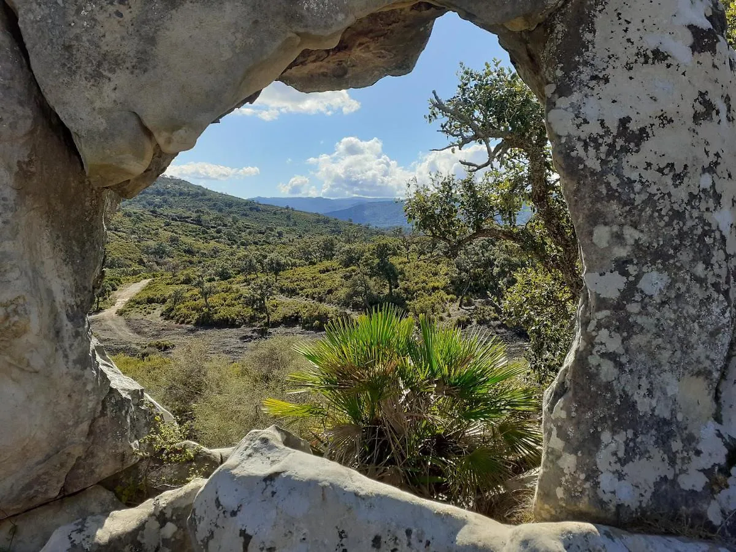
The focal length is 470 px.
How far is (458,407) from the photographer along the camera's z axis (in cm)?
455

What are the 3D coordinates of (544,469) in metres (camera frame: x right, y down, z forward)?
(1.29, 1.41, 3.44)

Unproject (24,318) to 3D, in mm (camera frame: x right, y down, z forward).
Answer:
(-2744, 340, 3768)

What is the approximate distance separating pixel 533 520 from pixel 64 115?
493 centimetres

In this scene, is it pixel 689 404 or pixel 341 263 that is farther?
pixel 341 263

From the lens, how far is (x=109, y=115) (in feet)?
12.4

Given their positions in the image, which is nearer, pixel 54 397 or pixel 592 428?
pixel 592 428

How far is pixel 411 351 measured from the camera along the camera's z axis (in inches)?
192

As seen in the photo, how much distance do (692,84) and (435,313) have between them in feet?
74.4

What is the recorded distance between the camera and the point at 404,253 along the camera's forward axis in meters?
41.1

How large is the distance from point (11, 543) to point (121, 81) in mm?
4039

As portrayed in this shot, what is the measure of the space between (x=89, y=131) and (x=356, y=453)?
358 cm

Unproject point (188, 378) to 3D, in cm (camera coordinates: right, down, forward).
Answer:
(-556, 318, 1462)

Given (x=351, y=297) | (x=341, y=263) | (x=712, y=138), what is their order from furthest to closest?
(x=341, y=263) > (x=351, y=297) > (x=712, y=138)

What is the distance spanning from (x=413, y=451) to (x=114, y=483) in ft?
9.96

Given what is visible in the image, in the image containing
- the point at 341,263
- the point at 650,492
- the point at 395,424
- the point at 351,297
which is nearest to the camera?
the point at 650,492

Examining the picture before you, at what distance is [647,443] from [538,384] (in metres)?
3.55

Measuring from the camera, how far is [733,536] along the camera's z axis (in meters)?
2.94

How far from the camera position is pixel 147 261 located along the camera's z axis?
58.3 m

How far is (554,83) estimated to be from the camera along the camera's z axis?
12.9ft

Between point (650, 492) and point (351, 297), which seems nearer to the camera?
point (650, 492)

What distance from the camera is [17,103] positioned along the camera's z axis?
3719mm

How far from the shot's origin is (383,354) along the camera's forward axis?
4848 millimetres
